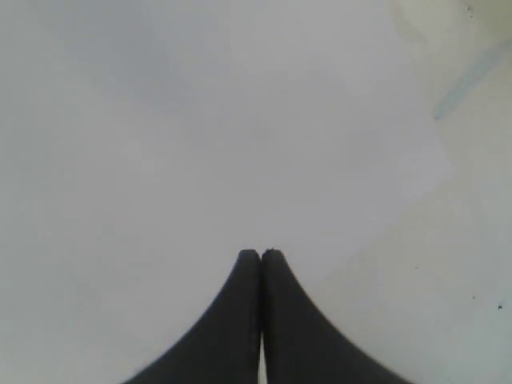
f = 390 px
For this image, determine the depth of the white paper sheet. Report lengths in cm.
Around 15 centimeters.
